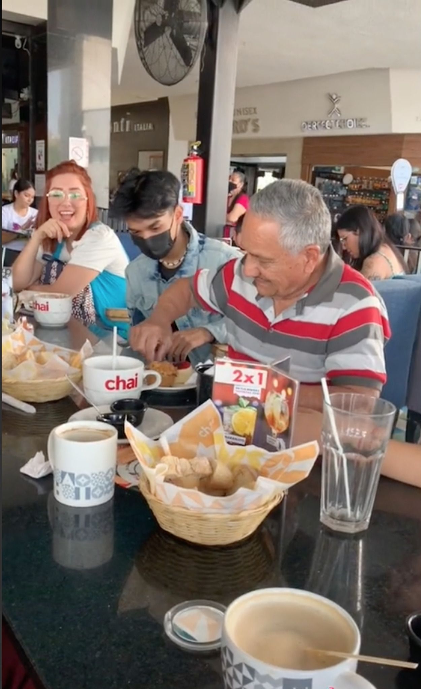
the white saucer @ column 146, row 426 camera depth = 1.354 metres
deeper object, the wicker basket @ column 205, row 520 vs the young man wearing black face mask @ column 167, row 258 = the young man wearing black face mask
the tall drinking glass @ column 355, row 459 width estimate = 0.072 metres
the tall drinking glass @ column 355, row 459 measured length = 0.169 metres
